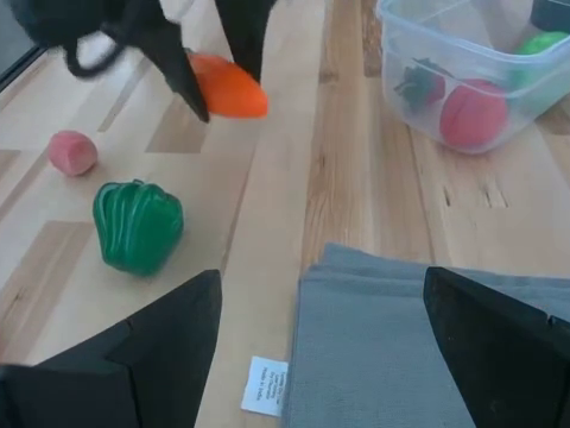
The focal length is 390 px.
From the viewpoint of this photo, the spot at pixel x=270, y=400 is 7.0 in away.
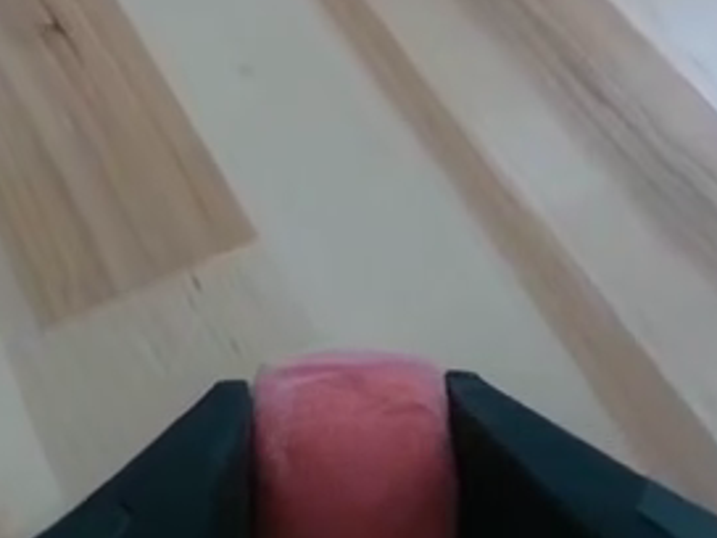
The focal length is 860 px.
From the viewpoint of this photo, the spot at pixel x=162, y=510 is 2.7 in away.
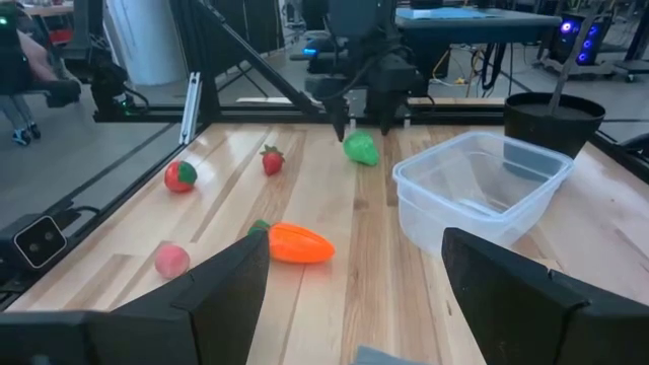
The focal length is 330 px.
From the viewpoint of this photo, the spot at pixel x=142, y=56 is 142.7 in away.
